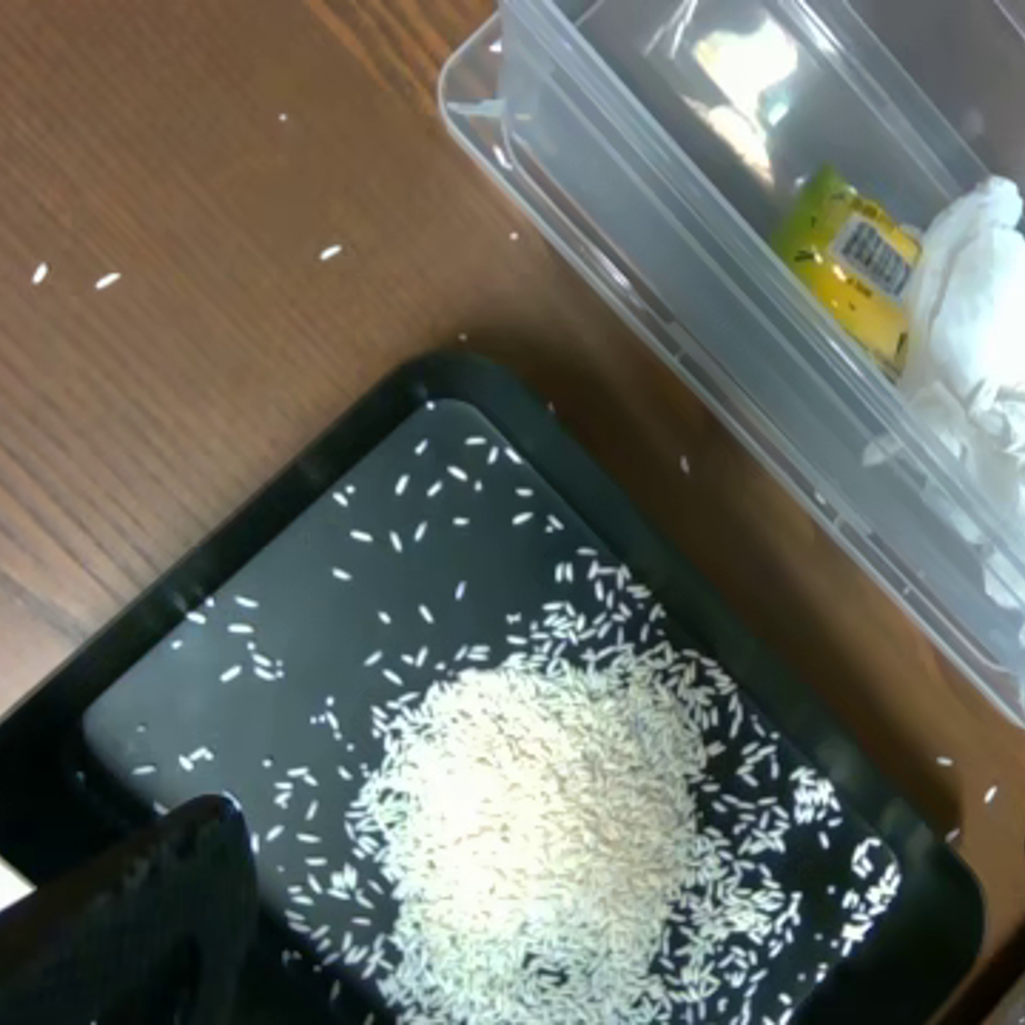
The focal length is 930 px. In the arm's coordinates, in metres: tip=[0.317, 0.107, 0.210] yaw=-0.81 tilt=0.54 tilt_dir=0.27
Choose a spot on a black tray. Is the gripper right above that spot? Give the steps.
Black tray: at (138, 687)
Where the gripper would land: (450, 625)
Gap right in the image ≈ -0.094 m
Gap up in the image ≈ -0.018 m
Image right, in the arm's axes = (cos(yaw), sin(yaw)) = (cos(-0.81), sin(-0.81)) = (0.689, -0.724)
Image up, in the arm's axes = (-sin(yaw), cos(yaw)) = (0.724, 0.689)
Move = gap right × image right + gap up × image up = -0.094 × (0.689, -0.724) + (-0.018) × (0.724, 0.689) = (-0.078, 0.056) m
Target = tip + move = (0.317, 0.107) + (-0.078, 0.056) = (0.239, 0.163) m
Length of the move = √((-0.078)² + 0.056²) = 0.096 m
Lined up (within 0.02 m)? 0.096 ≥ 0.02, so no
